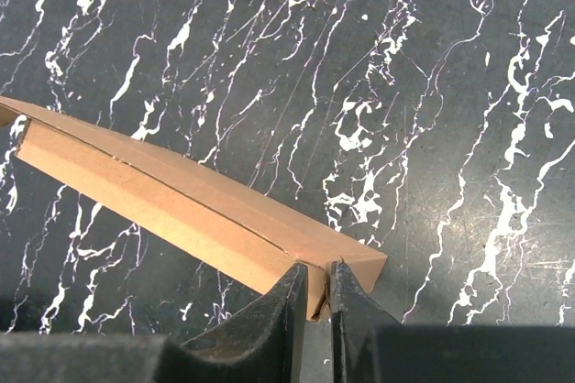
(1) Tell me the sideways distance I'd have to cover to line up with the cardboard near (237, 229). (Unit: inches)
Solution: Looks like 1.4 in to the left.
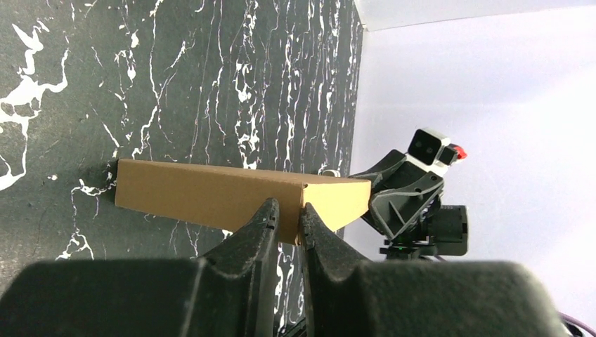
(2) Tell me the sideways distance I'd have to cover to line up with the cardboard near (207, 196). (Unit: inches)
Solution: Looks like 1.8 in to the left.
